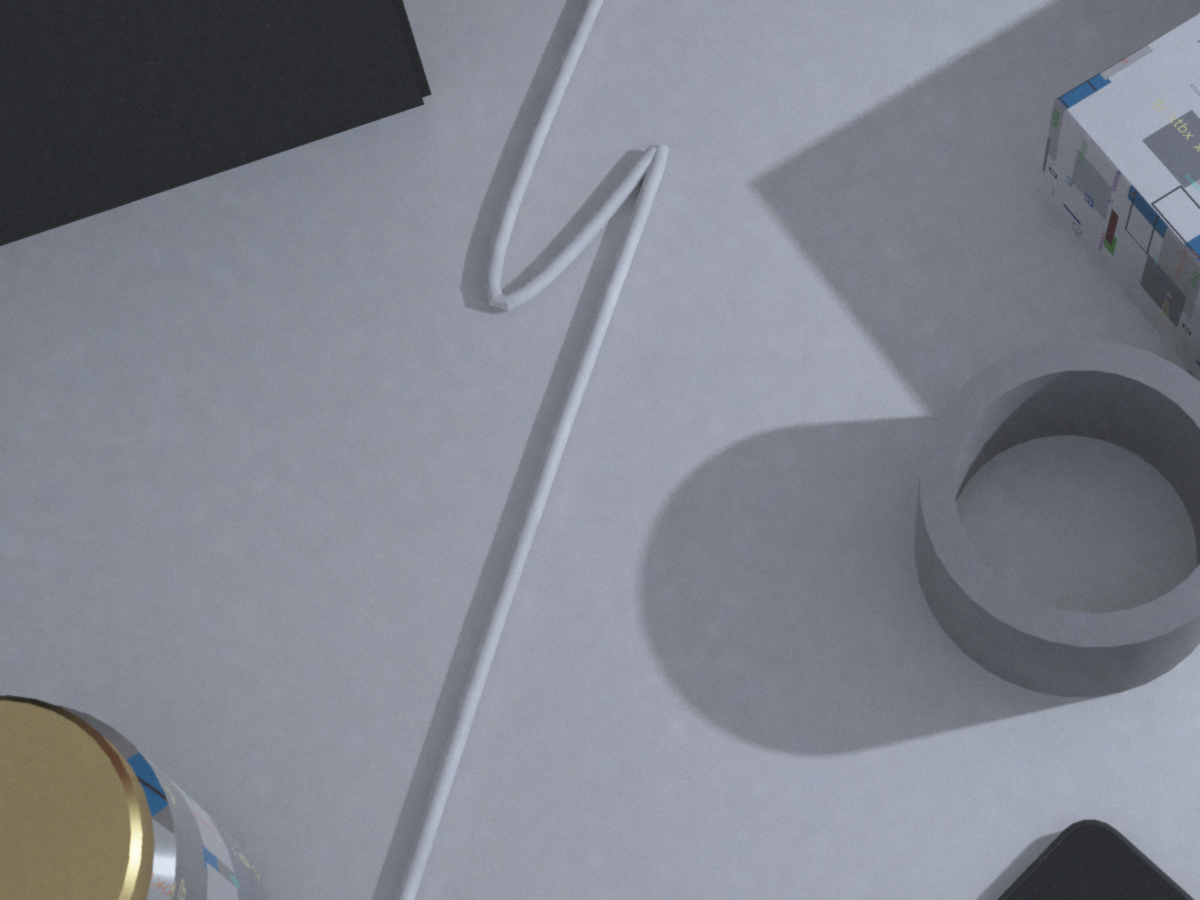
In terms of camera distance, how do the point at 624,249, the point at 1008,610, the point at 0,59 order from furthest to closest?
the point at 624,249, the point at 0,59, the point at 1008,610

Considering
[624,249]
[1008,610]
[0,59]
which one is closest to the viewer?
[1008,610]

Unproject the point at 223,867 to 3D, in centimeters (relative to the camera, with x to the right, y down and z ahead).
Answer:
(-10.3, 11.5, 59.7)

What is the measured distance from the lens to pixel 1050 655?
623 mm

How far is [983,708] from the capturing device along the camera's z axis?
656 mm

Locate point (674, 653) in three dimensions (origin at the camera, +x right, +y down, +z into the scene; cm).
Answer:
(2.3, 6.3, 67.2)

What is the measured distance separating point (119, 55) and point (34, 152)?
53 mm

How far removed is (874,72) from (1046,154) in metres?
0.077

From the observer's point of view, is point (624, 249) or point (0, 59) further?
point (624, 249)

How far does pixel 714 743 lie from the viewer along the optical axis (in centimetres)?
65.9

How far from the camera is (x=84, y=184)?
73.8cm

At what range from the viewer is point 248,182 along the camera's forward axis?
755 mm

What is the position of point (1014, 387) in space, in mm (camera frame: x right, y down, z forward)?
(123, -18, 644)

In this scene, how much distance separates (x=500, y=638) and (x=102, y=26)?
225 mm

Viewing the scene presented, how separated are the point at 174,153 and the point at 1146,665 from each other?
360 mm

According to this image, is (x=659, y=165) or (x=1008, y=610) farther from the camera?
(x=659, y=165)

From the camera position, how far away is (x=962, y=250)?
71.8 cm

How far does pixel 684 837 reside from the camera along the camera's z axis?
25.54 inches

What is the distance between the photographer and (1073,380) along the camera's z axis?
2.135 ft

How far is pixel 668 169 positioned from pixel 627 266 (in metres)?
0.041

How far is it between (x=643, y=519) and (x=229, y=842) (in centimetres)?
16.4

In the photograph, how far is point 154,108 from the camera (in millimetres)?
714

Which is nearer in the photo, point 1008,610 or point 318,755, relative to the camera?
point 1008,610
